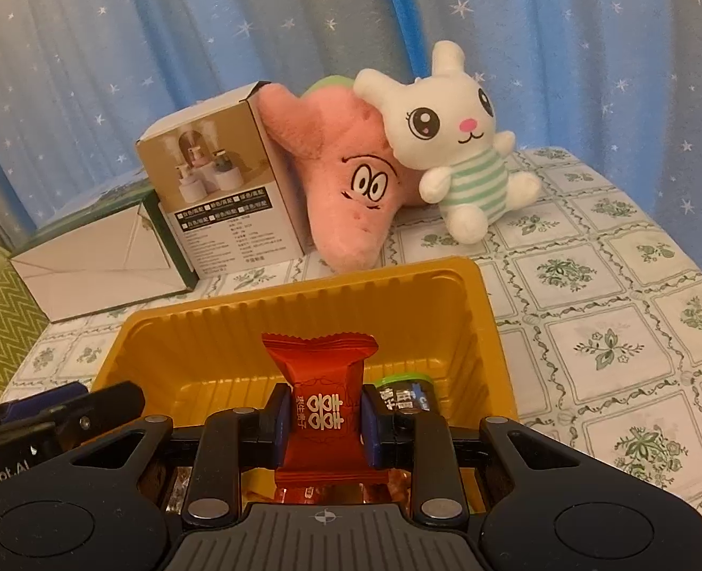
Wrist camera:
Input: Estimate the real-world distance between the green snack at column 403, row 391 and the red candy packet at column 320, row 404.
Output: 12.1cm
Input: Can you tell how far the green snack at column 403, row 391 is from the camera?
Output: 23.9cm
Input: Tell me the depth offset from point column 443, row 484 to the yellow plastic tray at column 230, row 346.
Output: 22.3cm
Input: Point column 301, row 206 is how far from the camera?
Output: 43.4cm
